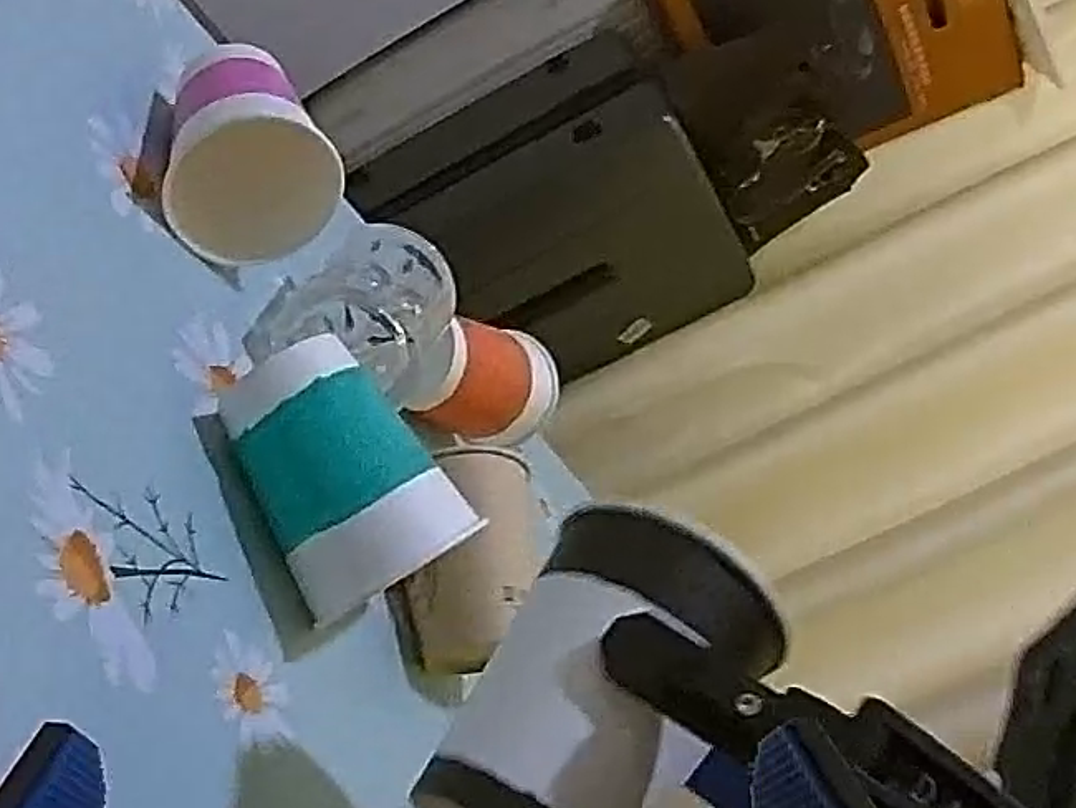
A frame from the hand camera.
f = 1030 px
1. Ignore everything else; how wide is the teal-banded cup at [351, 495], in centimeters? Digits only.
6.0
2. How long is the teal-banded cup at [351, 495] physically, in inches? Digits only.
3.6
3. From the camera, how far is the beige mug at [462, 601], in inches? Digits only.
16.8
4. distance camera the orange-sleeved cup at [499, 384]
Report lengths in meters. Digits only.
0.548
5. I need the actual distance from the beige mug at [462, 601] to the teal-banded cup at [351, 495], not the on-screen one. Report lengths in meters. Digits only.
0.099
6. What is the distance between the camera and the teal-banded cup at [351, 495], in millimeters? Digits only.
350
